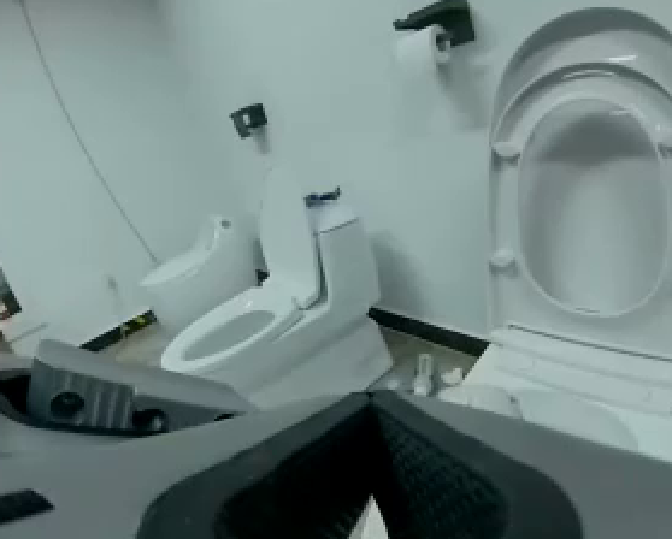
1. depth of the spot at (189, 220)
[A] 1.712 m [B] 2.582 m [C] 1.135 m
B
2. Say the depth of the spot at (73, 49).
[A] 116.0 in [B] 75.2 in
B
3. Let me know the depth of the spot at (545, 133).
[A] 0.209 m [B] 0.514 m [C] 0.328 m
B
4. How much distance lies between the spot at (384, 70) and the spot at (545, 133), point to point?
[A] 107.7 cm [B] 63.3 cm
B
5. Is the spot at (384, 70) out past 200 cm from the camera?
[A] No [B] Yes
A
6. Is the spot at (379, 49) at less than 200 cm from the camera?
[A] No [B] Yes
B
